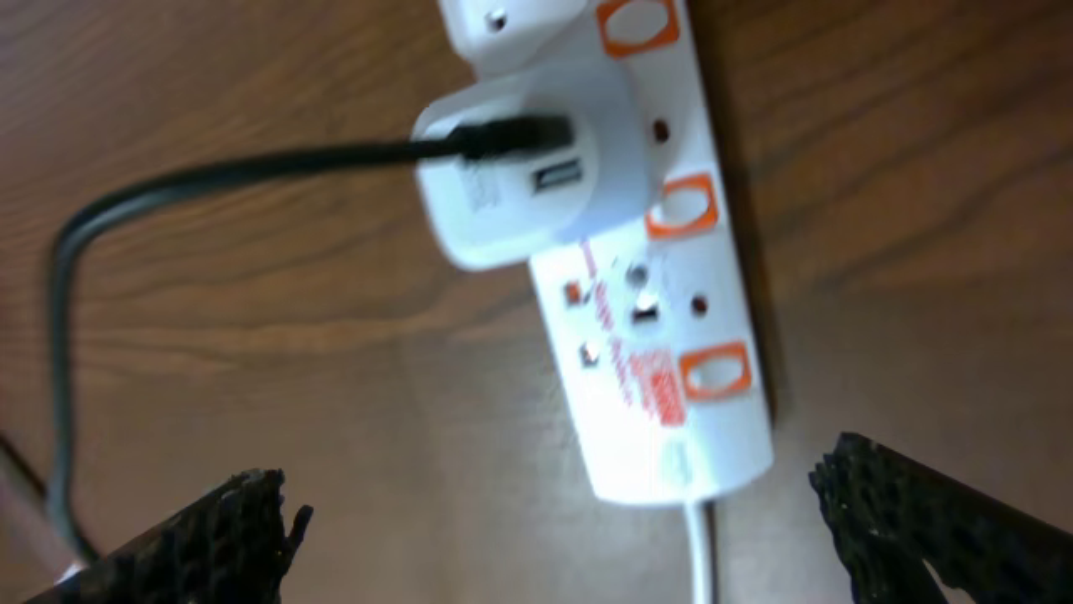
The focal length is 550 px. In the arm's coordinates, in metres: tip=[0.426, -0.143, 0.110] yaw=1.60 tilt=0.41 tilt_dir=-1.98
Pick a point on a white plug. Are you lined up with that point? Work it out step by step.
White plug: pixel (512, 208)
Where the gripper would land: (637, 336)
Offset right in the picture ≈ -0.030 m
Offset up in the picture ≈ 0.044 m
Picture right, in the arm's axes = (cos(yaw), sin(yaw)) = (cos(1.60), sin(1.60)) = (-0.029, 1.000)
Picture up, in the arm's axes = (-sin(yaw), cos(yaw)) = (-1.000, -0.029)
Move = offset right × picture right + offset up × picture up = -0.030 × (-0.029, 1.000) + 0.044 × (-1.000, -0.029) = (-0.043, -0.031) m
New position = tip + move = (0.426, -0.143) + (-0.043, -0.031) = (0.383, -0.174) m
Length of the move = √((-0.043)² + (-0.031)²) = 0.053 m
Lined up (within 0.02 m)? 0.053 ≥ 0.02, so no
